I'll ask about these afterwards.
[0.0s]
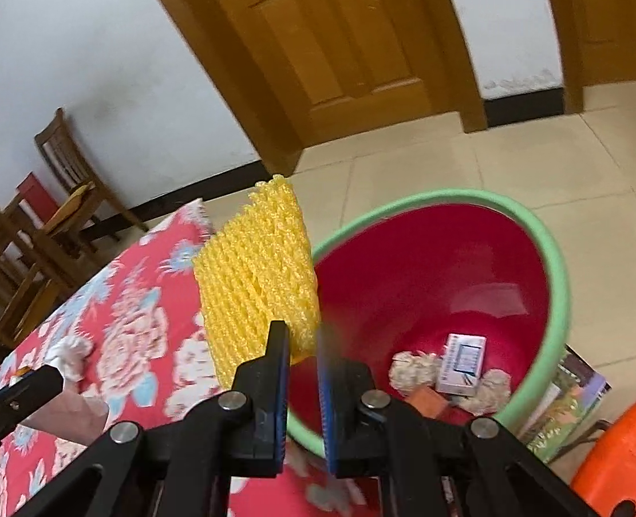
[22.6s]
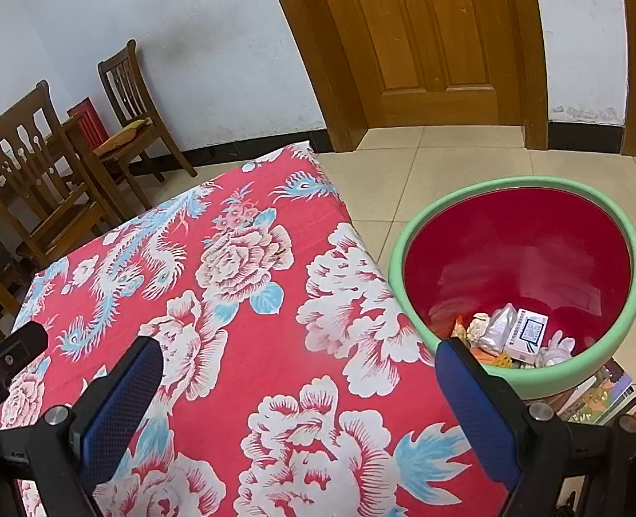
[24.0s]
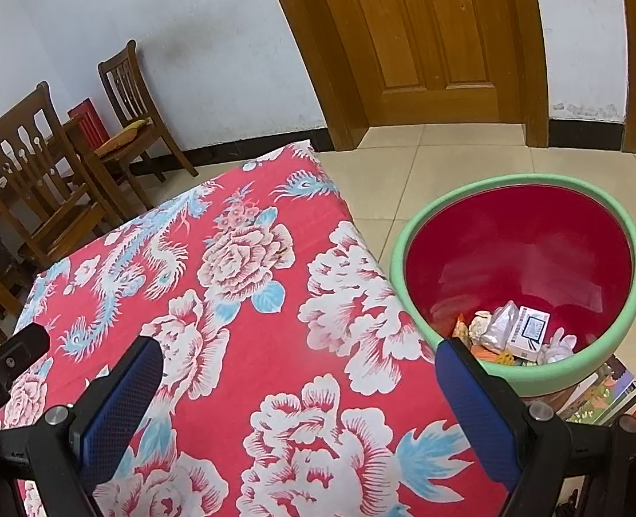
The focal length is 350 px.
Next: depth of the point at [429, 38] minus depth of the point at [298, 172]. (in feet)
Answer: Seen from the camera, the point at [429, 38] lies further off than the point at [298, 172] by about 2.6 ft.
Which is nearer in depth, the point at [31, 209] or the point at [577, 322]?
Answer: In this photo, of the point at [31, 209] and the point at [577, 322], the one closer to the camera is the point at [577, 322].
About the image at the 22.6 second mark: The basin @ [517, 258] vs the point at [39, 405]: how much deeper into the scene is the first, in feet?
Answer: Depth-wise, the basin @ [517, 258] exceeds the point at [39, 405] by 0.4 ft.
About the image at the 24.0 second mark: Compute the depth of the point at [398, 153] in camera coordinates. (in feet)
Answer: Along the camera's viewing axis, the point at [398, 153] is 4.8 ft out.
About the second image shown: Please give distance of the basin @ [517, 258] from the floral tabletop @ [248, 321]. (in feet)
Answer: The segment joining the basin @ [517, 258] and the floral tabletop @ [248, 321] has a length of 1.1 ft.
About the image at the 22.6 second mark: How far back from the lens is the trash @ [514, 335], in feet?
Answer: From the look of it, the trash @ [514, 335] is 1.4 ft from the camera.
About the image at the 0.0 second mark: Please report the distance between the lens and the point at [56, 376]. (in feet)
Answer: The camera's distance to the point at [56, 376] comes out to 0.5 ft.
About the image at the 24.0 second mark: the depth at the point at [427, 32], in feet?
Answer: The point at [427, 32] appears at a camera distance of 4.0 ft.
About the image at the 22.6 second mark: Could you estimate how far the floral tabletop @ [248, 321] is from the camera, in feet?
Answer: Along the camera's viewing axis, the floral tabletop @ [248, 321] is 1.0 ft out.
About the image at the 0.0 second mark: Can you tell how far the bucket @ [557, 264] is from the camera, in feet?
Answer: Seen from the camera, the bucket @ [557, 264] lies at a depth of 0.6 ft.
